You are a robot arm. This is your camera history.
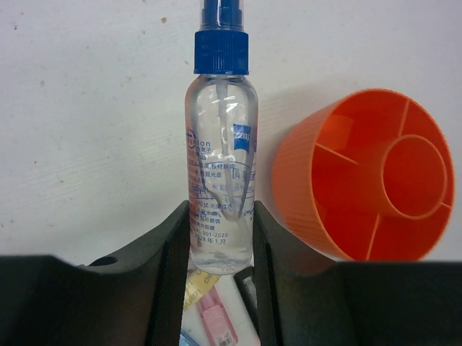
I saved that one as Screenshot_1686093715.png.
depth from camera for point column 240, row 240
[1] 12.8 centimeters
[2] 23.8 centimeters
[1]

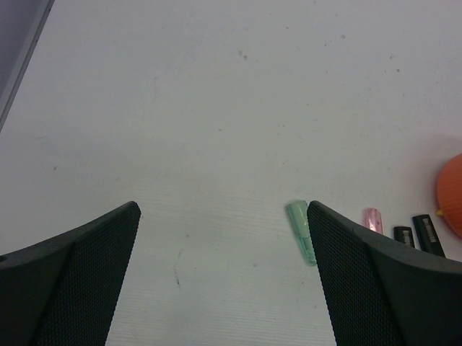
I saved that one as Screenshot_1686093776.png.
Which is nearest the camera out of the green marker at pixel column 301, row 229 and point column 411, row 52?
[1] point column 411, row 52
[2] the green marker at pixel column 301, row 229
[2]

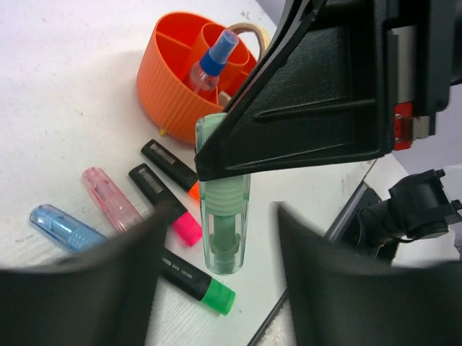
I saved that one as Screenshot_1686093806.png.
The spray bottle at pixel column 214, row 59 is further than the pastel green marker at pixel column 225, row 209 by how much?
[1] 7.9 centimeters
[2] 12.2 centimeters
[2]

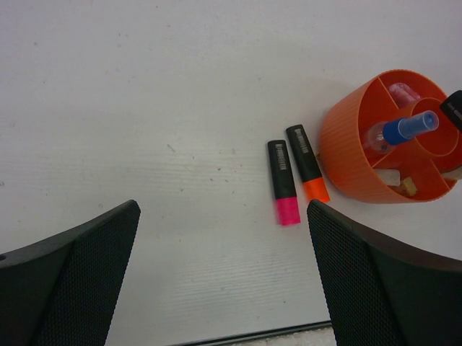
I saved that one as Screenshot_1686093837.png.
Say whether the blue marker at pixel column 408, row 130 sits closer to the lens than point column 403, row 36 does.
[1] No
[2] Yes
[2]

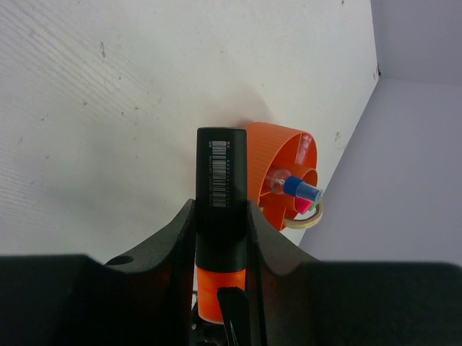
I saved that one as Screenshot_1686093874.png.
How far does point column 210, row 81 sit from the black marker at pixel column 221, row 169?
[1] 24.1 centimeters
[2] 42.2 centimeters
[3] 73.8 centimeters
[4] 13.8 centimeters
[1]

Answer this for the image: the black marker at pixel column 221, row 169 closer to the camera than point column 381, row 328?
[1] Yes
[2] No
[2]

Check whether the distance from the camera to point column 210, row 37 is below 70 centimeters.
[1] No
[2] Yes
[2]

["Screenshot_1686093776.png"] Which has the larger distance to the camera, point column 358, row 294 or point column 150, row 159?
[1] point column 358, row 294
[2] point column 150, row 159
[2]

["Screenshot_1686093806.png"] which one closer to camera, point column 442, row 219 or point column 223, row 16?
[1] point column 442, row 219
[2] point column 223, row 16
[1]

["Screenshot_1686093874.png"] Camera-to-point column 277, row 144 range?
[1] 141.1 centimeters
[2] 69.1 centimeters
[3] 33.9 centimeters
[3]

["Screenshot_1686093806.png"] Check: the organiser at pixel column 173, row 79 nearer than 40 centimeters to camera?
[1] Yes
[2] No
[1]

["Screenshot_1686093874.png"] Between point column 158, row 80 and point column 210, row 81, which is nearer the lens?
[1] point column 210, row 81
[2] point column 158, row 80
[2]

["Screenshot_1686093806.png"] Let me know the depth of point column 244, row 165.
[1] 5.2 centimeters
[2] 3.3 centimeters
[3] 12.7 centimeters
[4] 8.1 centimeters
[3]

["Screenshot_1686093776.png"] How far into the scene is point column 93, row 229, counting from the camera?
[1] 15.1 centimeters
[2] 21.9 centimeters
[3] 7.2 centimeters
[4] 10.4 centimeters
[4]

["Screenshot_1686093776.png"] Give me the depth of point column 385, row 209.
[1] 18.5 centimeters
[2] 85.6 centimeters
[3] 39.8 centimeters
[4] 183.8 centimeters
[3]

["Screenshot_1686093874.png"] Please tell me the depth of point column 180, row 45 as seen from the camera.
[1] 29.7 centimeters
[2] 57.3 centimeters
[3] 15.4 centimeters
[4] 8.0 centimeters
[1]

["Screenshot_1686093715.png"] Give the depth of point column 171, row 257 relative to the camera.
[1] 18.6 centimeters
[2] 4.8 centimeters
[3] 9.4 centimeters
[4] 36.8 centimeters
[3]

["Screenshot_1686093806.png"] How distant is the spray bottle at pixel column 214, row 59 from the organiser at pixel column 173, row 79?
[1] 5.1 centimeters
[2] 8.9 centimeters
[1]

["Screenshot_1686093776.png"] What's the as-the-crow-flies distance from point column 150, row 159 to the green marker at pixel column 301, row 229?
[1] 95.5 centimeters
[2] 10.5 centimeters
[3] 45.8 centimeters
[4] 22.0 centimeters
[4]

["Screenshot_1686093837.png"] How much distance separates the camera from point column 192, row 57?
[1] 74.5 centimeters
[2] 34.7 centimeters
[2]

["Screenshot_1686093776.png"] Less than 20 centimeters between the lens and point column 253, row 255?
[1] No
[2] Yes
[1]

